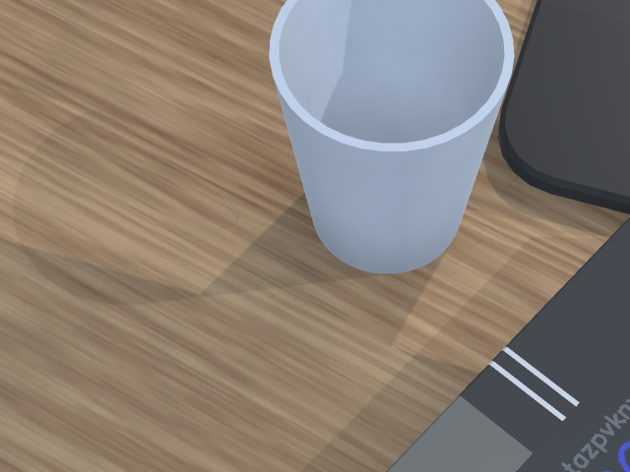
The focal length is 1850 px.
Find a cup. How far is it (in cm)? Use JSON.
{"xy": [390, 99], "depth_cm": 64.7}
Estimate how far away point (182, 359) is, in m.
0.63
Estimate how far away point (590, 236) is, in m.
0.65
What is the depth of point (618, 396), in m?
0.55
